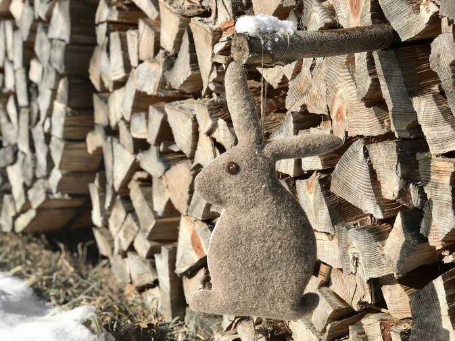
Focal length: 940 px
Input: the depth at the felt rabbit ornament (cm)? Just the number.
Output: 131
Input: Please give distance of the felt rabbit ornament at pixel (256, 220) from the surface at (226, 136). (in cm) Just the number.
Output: 37
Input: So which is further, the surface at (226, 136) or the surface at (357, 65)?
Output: surface at (226, 136)
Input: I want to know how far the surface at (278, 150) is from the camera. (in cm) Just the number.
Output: 129
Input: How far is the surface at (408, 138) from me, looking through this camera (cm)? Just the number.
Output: 136
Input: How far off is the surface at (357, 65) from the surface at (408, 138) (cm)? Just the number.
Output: 13
